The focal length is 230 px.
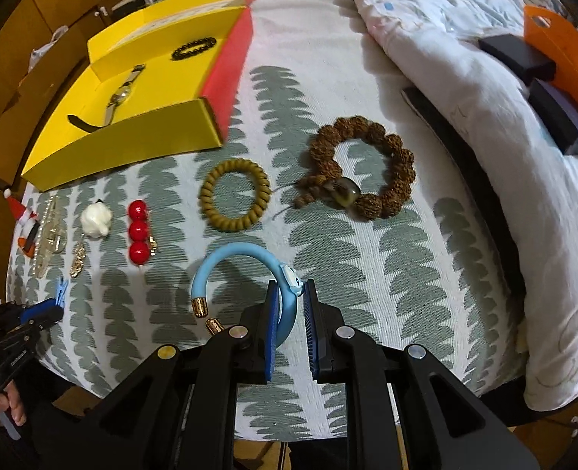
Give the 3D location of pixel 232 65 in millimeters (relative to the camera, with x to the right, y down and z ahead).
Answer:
(-55, -164, 181)

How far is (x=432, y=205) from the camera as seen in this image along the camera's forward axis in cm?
17.9

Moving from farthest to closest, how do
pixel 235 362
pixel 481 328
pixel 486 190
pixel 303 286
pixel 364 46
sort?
1. pixel 364 46
2. pixel 486 190
3. pixel 481 328
4. pixel 303 286
5. pixel 235 362

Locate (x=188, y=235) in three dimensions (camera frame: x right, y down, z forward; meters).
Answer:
(-0.080, 0.001, 0.176)

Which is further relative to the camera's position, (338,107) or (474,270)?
(338,107)

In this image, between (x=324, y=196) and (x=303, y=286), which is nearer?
(x=303, y=286)

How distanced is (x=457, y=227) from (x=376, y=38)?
0.28m

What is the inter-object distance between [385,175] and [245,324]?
0.16 metres

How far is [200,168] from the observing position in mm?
182

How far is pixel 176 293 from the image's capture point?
166 millimetres

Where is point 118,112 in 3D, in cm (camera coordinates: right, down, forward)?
(-22.6, -16.0, 21.9)

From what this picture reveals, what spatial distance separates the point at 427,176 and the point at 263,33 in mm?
308

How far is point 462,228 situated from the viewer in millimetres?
173

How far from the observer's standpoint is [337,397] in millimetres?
143

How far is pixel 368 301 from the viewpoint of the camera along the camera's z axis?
0.15 m

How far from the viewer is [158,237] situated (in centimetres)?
17.7

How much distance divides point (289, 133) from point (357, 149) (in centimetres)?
6.1

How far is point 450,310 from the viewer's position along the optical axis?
0.15 m

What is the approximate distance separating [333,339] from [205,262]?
0.09 metres

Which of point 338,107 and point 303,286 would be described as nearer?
point 303,286

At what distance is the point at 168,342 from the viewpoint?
15.7 centimetres

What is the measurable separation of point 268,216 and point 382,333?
0.12 m

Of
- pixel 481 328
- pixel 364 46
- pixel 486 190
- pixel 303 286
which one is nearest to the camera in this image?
pixel 303 286
